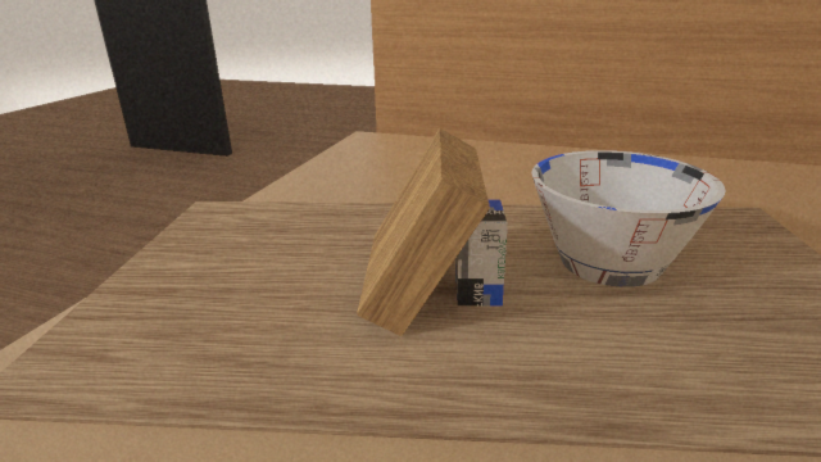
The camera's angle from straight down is 65 degrees.
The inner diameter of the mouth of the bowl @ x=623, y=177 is 124 millimeters.
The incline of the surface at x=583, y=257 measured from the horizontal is 67 degrees.
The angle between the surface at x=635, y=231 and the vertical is 21 degrees.
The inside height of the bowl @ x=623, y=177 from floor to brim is 69 millimeters.
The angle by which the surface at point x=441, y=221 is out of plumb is 0 degrees.
